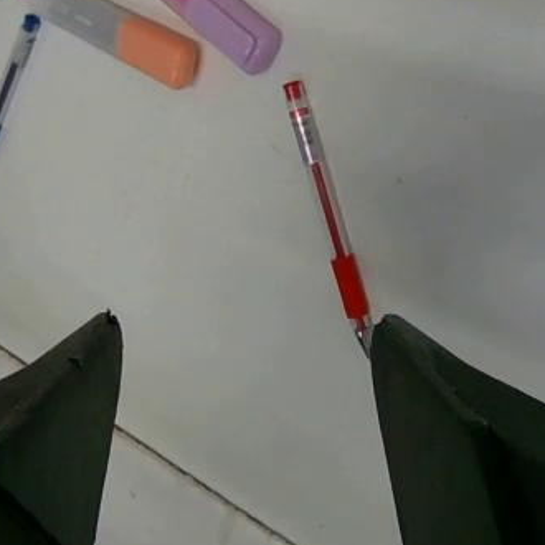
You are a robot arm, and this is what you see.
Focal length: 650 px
(1) Looking from the camera, where would a wedge on the purple pen @ (x=230, y=23) stop it from drifting sideways into the red pen @ (x=342, y=263), left or right?
Solution: Right
(2) Sideways bump of the blue pen @ (x=32, y=23) with the gripper: trailing edge is left or right, camera view?
Solution: Right
(3) Suppose the robot spins its wrist half a turn around the camera's viewing axis. Would the blue pen @ (x=32, y=23) then appear right or left of the purple pen @ (x=230, y=23)?
Solution: Right
(4) If a level laser beam moves downward across the image from its top, which of the blue pen @ (x=32, y=23) or the red pen @ (x=342, y=263) does it cross first?
Solution: The blue pen
